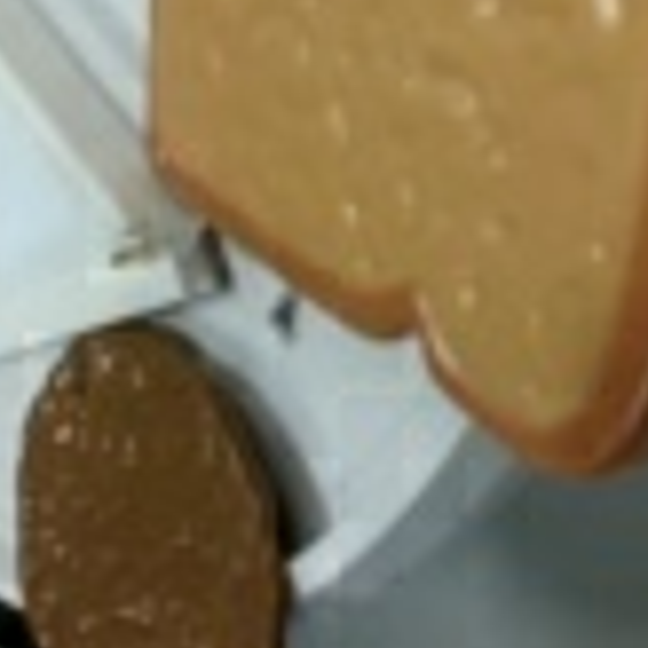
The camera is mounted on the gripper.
Camera-to-surface at [636, 114] range? ~91 mm
The surface at [201, 248] vs the surface at [478, 90]: how much deeper into the scene is the first? ~62 mm
Checking: how far is the surface at [636, 114] from the surface at [288, 486]? ~92 mm
is the surface at [470, 557] closer than 500 mm to the camera
Reply YES or NO. YES
Is the camera more than 350 mm away from the surface at [288, 486]? Reply YES or NO. NO
